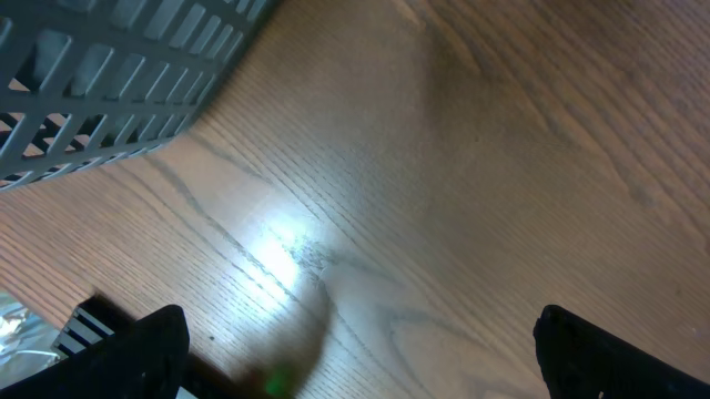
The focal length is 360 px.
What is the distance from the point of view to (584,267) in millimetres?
316

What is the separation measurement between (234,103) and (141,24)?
0.503 feet

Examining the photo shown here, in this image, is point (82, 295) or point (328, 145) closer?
point (328, 145)

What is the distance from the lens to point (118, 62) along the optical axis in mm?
165

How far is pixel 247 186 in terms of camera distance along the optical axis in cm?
32.8

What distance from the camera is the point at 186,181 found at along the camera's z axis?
33.2 cm

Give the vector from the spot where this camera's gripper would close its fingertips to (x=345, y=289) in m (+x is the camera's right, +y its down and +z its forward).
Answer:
(-0.010, 0.050, 0.243)

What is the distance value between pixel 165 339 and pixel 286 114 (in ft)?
0.819

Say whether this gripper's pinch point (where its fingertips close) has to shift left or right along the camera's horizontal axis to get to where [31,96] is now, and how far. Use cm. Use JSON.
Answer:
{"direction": "left", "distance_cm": 12.4}

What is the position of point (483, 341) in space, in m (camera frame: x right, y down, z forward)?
(0.118, 0.133, 0.337)

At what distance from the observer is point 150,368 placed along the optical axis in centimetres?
8.4

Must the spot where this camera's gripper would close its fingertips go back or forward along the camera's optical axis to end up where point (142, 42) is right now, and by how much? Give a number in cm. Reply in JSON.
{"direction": "forward", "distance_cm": 7.6}

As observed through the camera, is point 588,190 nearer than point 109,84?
No

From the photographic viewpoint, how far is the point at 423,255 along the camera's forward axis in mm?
326

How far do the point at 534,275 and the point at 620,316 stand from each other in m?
0.088

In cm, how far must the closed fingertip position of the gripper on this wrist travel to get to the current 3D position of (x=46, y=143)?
17.1

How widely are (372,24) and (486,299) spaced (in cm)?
26.0

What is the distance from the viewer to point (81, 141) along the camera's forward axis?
185mm

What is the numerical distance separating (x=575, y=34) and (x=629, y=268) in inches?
8.07

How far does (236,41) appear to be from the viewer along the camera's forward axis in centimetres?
25.7

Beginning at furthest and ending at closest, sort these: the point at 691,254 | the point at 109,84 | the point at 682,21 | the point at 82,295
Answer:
the point at 82,295
the point at 691,254
the point at 682,21
the point at 109,84

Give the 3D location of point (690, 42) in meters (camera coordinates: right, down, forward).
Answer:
(0.259, -0.122, 0.277)

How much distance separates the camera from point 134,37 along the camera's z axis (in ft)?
0.535

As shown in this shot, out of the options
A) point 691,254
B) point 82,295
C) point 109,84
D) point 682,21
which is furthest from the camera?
point 82,295

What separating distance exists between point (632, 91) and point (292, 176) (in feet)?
0.952

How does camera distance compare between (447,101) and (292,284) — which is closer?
(447,101)

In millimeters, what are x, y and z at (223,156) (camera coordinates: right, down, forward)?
(-121, -39, 324)
